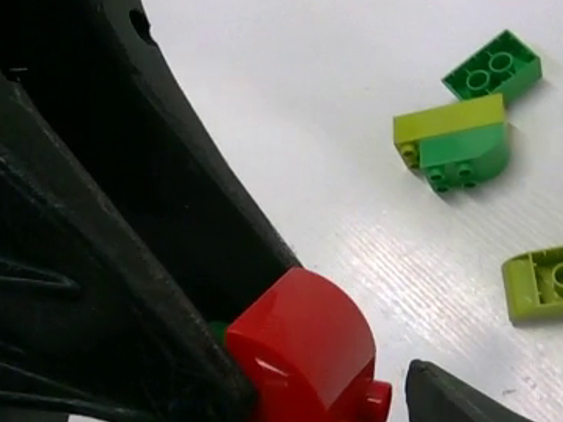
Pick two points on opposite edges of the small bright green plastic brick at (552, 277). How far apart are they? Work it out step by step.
Actual size: about 3.4 cm
Opposite edges: (547, 250), (559, 314)
Size in pixels = sqrt((559 - 547)^2 + (314 - 250)^2) = 65 px
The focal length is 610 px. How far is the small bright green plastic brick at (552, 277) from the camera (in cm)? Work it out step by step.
Depth = focal length * actual size / size in pixels = 610 * 3.4 / 65 = 31.9 cm
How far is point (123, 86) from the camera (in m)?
0.127
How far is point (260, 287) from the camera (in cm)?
13.3
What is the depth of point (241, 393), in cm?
10.0
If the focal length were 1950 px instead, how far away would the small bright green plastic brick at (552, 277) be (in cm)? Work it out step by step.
Depth = focal length * actual size / size in pixels = 1950 * 3.4 / 65 = 102.0 cm
